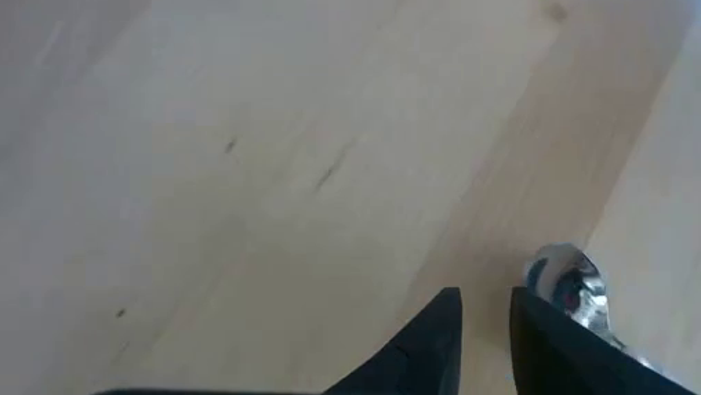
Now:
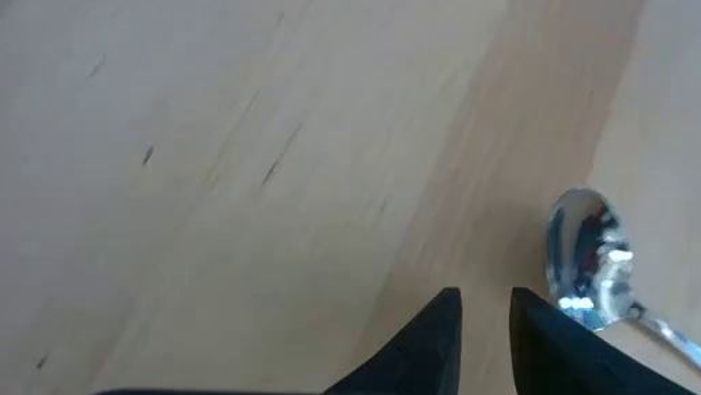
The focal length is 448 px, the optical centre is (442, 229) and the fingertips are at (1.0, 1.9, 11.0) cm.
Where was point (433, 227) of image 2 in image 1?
[451, 253]
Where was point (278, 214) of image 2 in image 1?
[324, 221]
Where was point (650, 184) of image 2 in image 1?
[651, 233]
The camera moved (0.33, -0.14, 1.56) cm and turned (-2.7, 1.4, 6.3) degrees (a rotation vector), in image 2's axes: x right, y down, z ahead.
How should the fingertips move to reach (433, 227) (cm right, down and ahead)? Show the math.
In image 1: (451, 253)
Lens distortion: small
Corrected for the turn = (451, 253) rotated by (2.7, -1.4, -6.3) degrees = (441, 231)
Shift in x = 441 − 433 = 8 px, too small to triangulate
Estimated depth ≈ 11.8 cm
Right of the camera = (x − centre x) × depth / focal length = (433 − 442) × 11.8 / 448 = -0.2 cm
Down from the camera = (y − centre y) × depth / focal length = (227 − 229) × 11.8 / 448 = -0.1 cm
Offset = (right, down, depth) − fingertips = (-0.2, -0.1, 11.8) − (1.0, 1.9, 11.0) = (-1.2, -2.0, 0.8) cm
Would closing now pinch that exact spot? maybe
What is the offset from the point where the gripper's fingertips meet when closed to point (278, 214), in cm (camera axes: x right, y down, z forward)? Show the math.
In image 1: (324, 221)
Lens distortion: small
Corrected for the turn = (324, 221) rotated by (2.7, -1.4, -6.3) degrees = (311, 213)
Shift in x = 311 − 278 = 33 px
Pixels from centre = 311 − 442 = -131 px
Depth = (focal length × move right − pixels from centre × move ahead) / shift = (448 × 0.33 − (-131) × 1.56) / 33 = (147.84 − (-204.36)) / 33 = 352.2 / 33 = 10.7 cm
Right of the camera = (x − centre x) × depth / focal length = (278 − 442) × 10.7 / 448 = -3.9 cm
Down from the camera = (y − centre y) × depth / focal length = (214 − 229) × 10.7 / 448 = -0.4 cm
Offset = (right, down, depth) − fingertips = (-3.9, -0.4, 10.7) − (1.0, 1.9, 11.0) = (-4.9, -2.3, -0.3) cm
Would closing now pinch that exact spot? no
